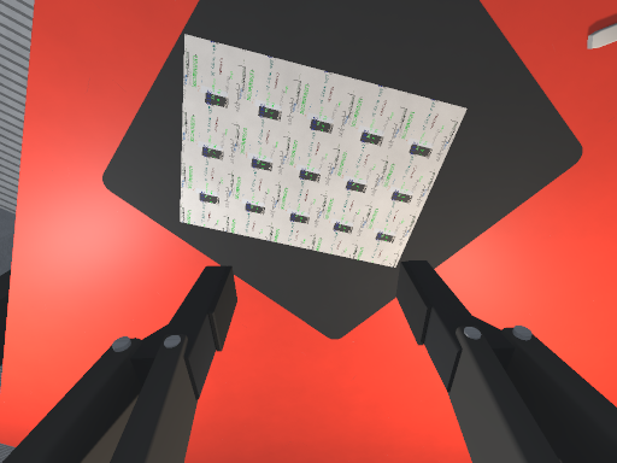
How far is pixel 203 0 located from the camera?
273mm

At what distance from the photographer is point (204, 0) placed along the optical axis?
273 mm

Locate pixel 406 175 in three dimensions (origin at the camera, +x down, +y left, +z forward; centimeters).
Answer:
(-6.6, -11.6, 34.4)

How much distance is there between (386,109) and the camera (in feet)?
1.021

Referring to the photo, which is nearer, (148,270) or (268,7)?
(268,7)

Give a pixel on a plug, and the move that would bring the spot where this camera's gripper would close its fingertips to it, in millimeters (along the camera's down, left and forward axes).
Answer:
[603, 36], offset (-203, -270, 138)

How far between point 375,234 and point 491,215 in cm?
14.4

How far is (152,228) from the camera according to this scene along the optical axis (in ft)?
1.273

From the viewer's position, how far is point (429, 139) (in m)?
0.324

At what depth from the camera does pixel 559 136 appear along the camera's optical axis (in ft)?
1.047

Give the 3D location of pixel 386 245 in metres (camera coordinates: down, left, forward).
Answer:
(0.018, -0.104, 0.389)

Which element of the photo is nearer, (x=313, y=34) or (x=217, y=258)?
(x=313, y=34)

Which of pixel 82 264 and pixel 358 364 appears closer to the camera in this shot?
pixel 82 264

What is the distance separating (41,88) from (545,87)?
52.8 centimetres

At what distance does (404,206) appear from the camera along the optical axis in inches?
14.27

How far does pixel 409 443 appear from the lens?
23.92 inches

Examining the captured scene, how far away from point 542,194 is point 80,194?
0.571 meters

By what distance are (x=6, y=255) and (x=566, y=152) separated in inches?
79.79
